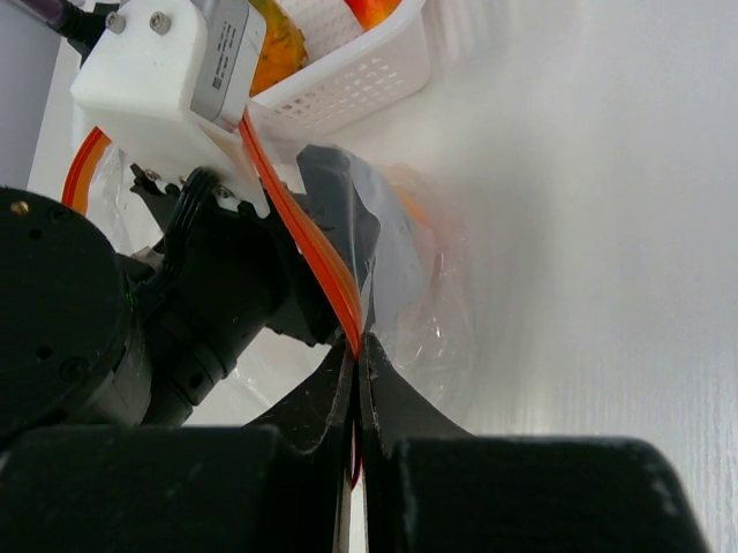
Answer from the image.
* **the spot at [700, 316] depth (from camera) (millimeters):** 243
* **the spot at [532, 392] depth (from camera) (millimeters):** 277
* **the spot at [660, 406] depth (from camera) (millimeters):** 244
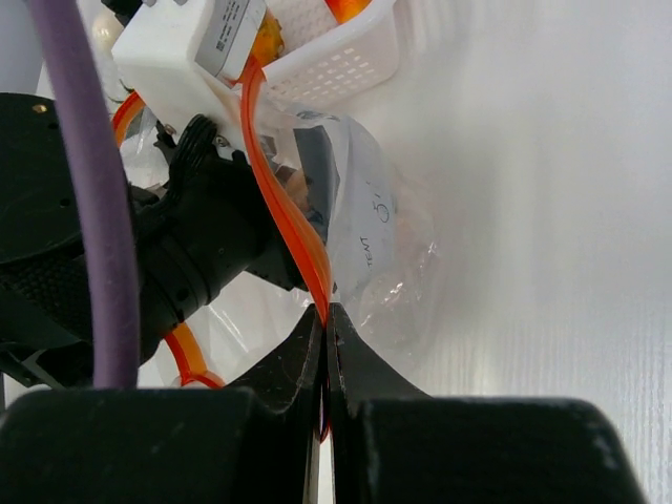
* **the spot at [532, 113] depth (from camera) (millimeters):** 289
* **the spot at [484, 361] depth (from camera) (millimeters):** 274
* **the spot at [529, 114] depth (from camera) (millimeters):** 289
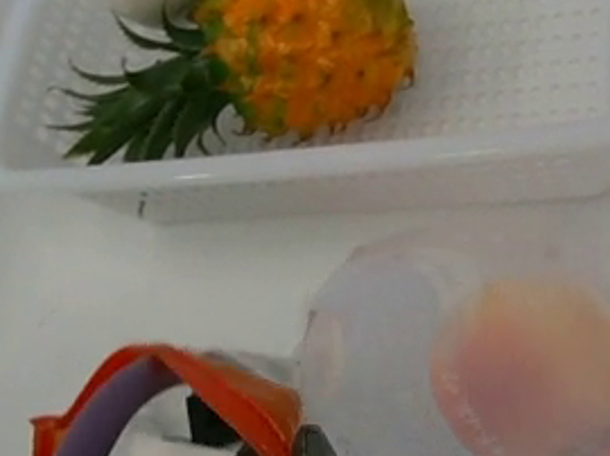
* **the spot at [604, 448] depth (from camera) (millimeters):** 346
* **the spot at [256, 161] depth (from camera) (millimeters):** 386
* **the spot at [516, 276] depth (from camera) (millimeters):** 418
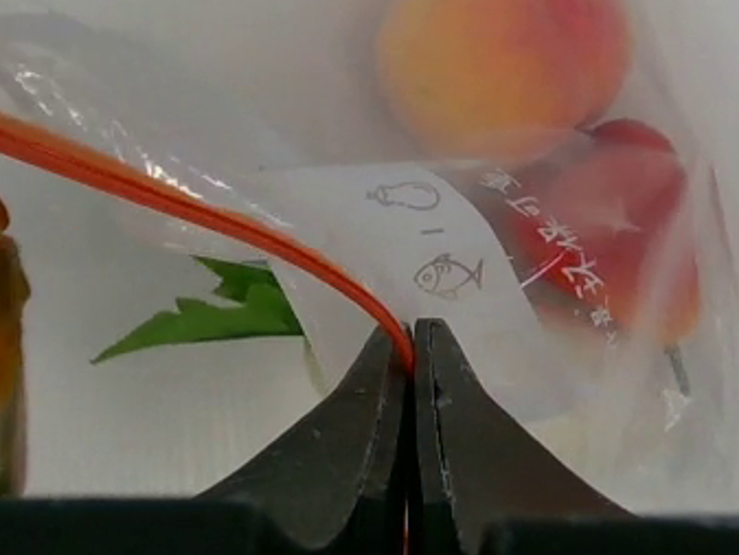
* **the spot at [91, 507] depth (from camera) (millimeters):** 35
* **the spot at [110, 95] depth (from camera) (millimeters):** 319
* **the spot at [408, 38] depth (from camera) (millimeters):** 316
